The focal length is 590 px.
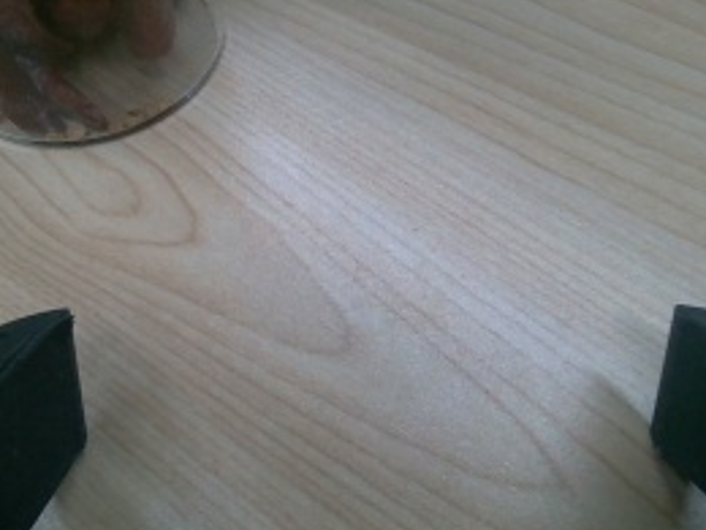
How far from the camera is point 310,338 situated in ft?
0.335

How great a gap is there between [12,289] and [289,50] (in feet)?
0.257

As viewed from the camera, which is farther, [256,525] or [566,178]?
[566,178]

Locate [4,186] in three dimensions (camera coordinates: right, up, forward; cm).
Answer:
(-7.0, 1.6, 11.3)

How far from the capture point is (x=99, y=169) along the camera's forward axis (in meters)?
0.117

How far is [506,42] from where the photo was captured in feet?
0.459

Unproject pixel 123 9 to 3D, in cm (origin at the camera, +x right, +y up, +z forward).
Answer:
(-4.1, 4.6, 10.4)

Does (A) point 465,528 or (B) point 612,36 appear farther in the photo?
(B) point 612,36

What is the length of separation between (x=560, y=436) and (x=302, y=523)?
0.143 ft

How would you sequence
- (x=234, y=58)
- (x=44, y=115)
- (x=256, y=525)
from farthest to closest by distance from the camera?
(x=234, y=58), (x=44, y=115), (x=256, y=525)

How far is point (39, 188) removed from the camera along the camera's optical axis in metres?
0.113

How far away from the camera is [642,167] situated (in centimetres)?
12.5

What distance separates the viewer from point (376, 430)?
0.095 m

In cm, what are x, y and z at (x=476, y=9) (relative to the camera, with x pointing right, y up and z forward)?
(2.9, 6.1, 14.5)

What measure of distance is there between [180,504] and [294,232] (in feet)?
0.170

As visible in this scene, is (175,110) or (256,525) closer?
(256,525)

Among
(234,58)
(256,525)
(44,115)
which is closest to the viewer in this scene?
(256,525)

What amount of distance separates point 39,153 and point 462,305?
9.0cm

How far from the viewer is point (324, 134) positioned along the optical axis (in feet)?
0.407

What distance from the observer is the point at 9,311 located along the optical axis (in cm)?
10.1

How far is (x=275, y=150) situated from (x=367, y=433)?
0.060 metres

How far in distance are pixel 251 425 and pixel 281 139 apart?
0.059m

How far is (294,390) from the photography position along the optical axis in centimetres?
9.8
